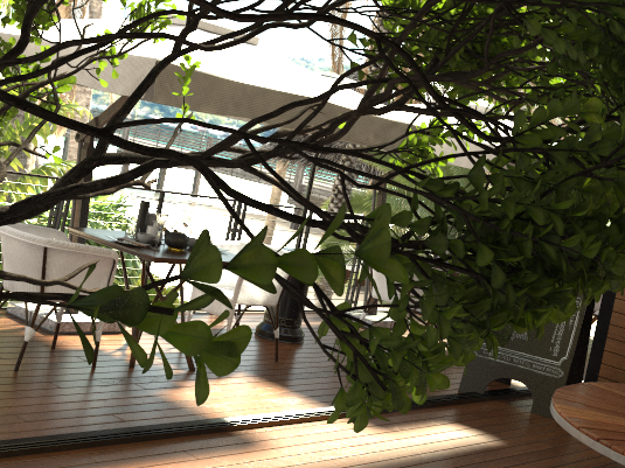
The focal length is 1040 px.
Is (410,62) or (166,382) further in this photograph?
(166,382)

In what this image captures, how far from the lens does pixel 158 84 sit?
17.3ft

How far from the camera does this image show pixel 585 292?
0.91 m

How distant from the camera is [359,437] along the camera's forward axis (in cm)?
606

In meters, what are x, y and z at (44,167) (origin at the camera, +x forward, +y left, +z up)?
(12.74, 3.17, 0.80)

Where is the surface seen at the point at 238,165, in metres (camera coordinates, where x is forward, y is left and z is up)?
(1.78, 0.12, 0.12)

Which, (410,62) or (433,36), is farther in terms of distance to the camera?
(433,36)

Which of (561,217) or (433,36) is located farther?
(433,36)

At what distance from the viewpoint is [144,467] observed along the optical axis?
493 centimetres

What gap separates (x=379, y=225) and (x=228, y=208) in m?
0.46

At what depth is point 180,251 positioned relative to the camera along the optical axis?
6.83 meters

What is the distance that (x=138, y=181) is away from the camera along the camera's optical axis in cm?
211

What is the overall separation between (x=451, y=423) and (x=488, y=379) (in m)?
1.00

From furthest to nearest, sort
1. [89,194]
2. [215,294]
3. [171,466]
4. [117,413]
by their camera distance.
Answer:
[117,413], [171,466], [89,194], [215,294]

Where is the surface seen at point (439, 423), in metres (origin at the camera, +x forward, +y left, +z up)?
(6.72, -0.83, -1.22)

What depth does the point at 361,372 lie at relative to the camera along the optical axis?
90 cm

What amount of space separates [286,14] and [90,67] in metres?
4.74

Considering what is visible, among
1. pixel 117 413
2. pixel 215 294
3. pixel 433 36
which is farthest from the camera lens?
pixel 117 413

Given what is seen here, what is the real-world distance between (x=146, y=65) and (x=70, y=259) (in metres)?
1.43

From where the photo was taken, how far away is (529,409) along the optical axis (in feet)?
25.0

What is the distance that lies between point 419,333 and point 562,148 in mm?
267

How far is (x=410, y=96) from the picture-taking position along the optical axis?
5.20 ft

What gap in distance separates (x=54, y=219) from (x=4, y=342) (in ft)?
4.22
